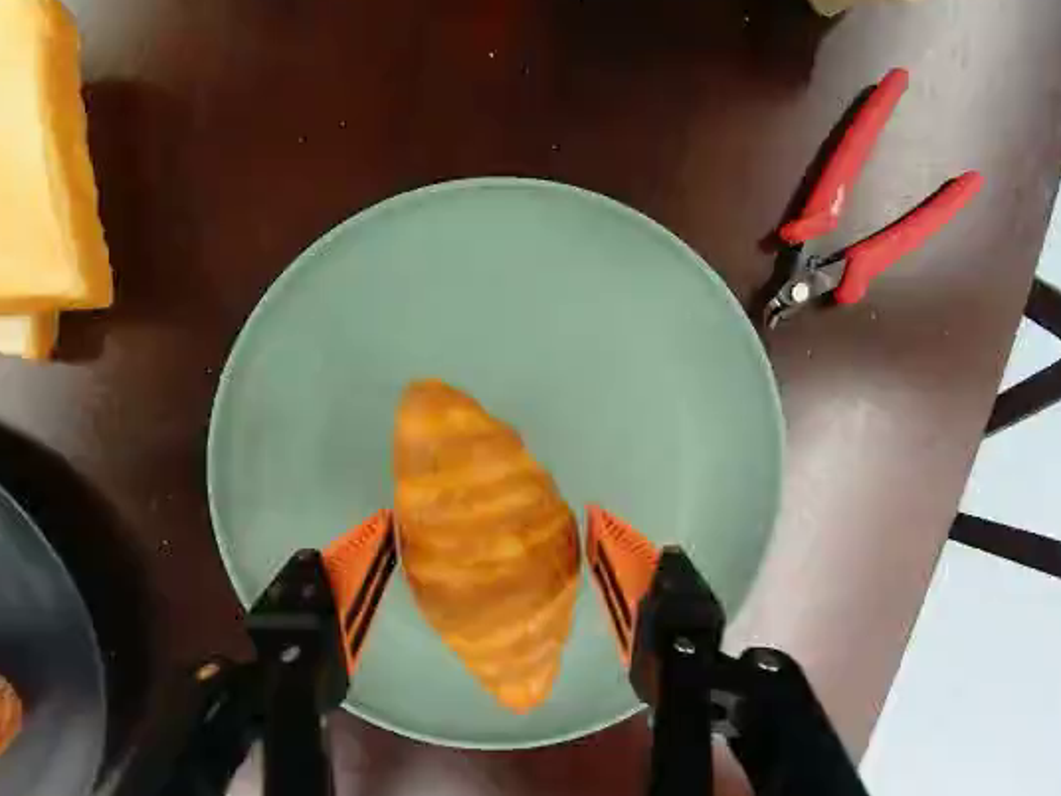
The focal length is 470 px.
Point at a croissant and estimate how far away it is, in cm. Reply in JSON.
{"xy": [491, 549], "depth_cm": 15.6}
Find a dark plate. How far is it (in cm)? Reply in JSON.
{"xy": [28, 638], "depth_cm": 22.3}
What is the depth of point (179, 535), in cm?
22.5
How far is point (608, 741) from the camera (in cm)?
25.3
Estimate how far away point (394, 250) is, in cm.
19.9
